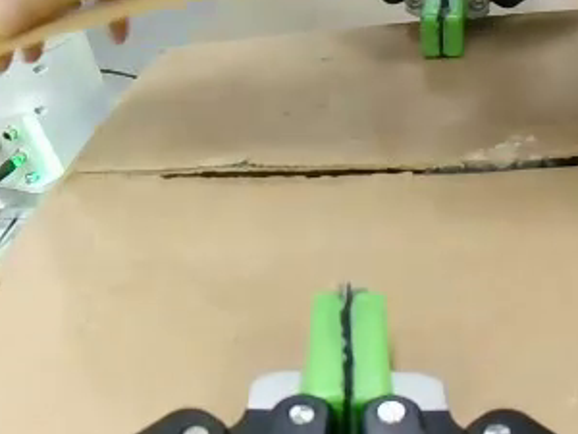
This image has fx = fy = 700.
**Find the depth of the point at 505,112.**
~240 millimetres

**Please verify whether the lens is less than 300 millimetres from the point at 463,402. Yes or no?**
yes

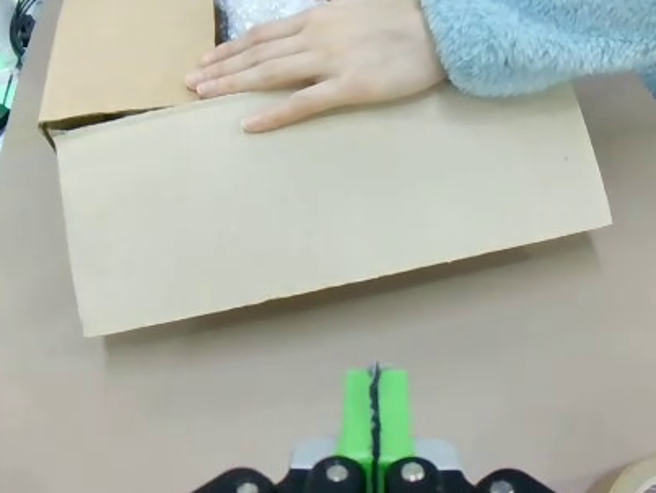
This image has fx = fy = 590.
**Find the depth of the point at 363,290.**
~381 millimetres

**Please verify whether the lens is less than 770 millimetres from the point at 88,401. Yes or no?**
yes

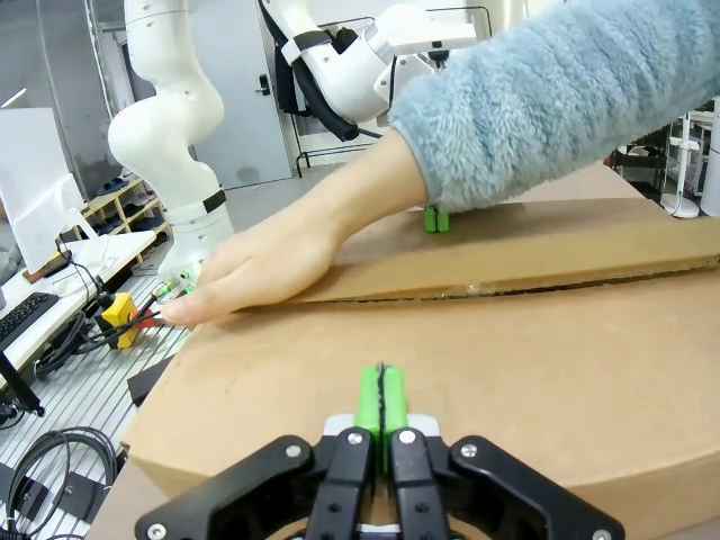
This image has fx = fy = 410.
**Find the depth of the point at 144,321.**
~668 millimetres

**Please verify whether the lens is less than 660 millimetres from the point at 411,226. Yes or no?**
yes

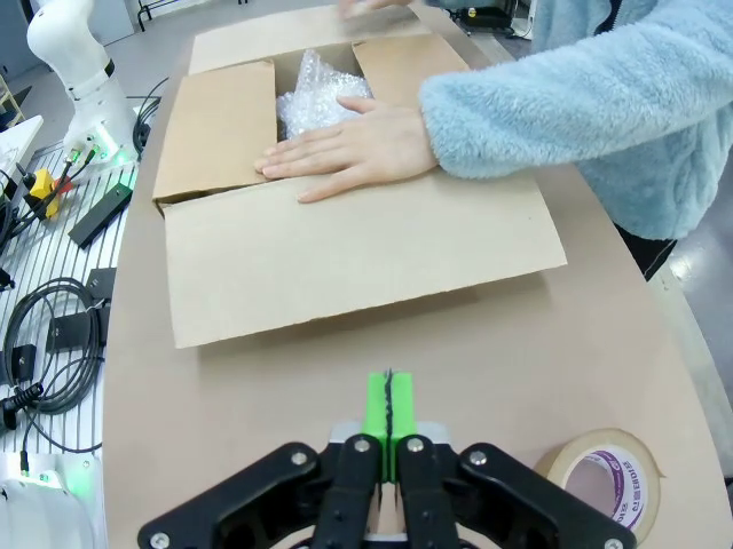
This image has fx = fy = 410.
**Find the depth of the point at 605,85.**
~250 millimetres

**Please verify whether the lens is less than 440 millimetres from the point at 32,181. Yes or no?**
no

